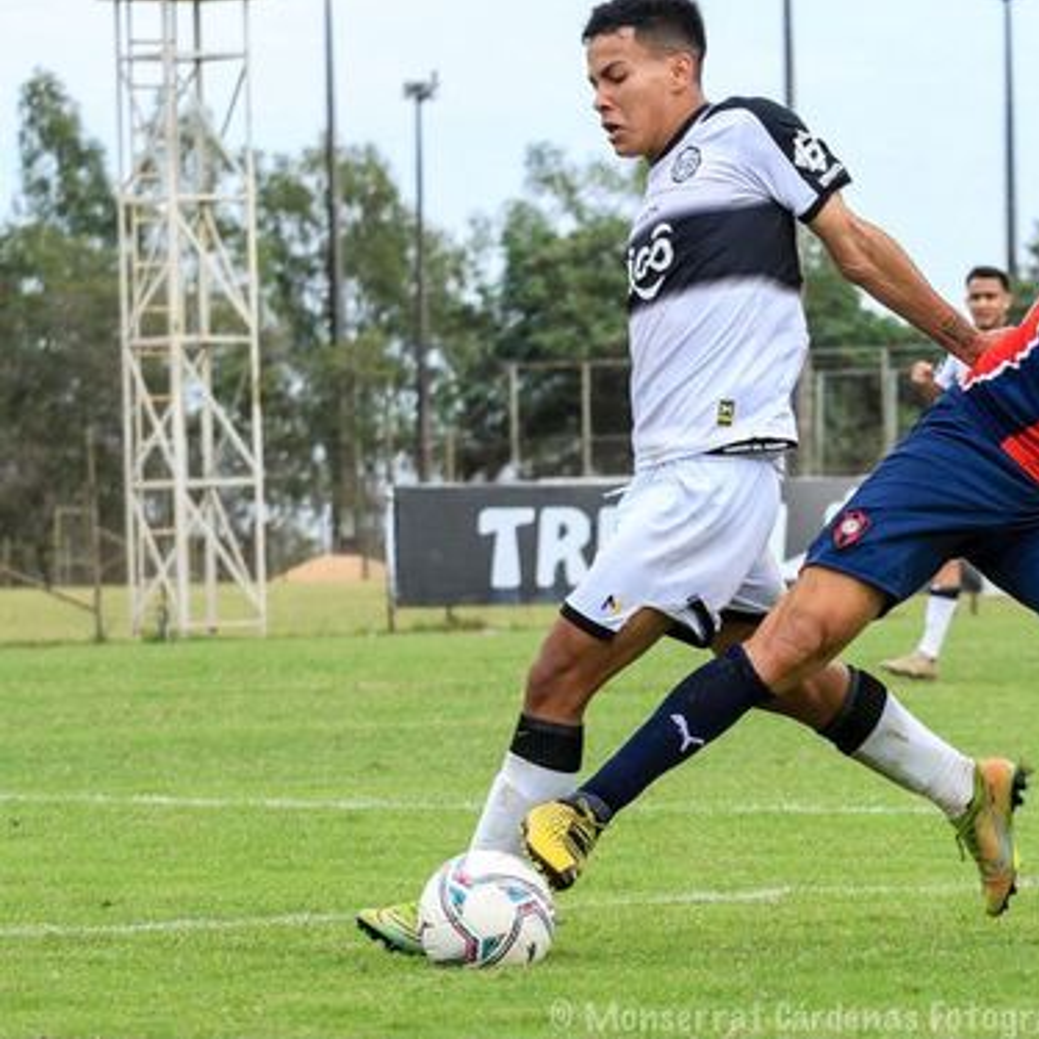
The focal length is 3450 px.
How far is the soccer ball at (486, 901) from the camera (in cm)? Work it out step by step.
Endpoints: (417, 909), (554, 909)
True size ≈ 31.6 cm
Size in the image = 554 − 417 = 137 px
Distance = focal length × true size / size in the image = 3450 × 31.6 / 137 = 795.8 cm
